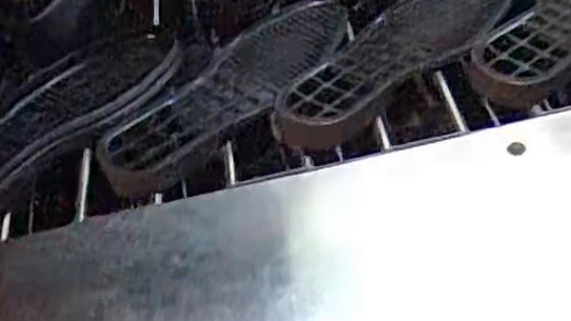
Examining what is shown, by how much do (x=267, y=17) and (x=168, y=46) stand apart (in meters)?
0.101

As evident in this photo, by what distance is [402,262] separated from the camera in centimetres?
52.7

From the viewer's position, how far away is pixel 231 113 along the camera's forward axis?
662 millimetres

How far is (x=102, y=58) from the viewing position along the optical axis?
28.40 inches

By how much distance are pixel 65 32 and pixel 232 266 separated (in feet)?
1.030

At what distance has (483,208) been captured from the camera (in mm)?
544

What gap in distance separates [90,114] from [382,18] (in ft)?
0.952

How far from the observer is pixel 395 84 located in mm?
666

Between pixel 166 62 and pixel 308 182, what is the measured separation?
0.750 ft

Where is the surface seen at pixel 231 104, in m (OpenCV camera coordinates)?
(-0.048, -0.049, 0.671)

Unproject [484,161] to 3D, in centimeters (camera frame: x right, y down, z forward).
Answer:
(14.5, 0.1, 55.8)

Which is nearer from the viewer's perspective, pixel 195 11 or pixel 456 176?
pixel 456 176

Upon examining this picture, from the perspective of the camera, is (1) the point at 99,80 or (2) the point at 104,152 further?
(1) the point at 99,80

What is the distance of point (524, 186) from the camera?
0.549 meters

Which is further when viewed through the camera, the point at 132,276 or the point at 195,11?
the point at 195,11

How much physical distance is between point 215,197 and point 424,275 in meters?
0.166

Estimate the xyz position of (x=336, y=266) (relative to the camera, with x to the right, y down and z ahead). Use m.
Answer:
(0.035, 0.073, 0.526)

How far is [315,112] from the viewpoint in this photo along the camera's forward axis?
63.8 cm

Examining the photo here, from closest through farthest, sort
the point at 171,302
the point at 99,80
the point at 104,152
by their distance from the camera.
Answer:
the point at 171,302
the point at 104,152
the point at 99,80

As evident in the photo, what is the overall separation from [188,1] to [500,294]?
1.300 ft

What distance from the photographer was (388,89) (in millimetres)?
660

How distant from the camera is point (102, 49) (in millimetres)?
721

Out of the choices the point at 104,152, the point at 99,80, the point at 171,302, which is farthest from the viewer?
the point at 99,80
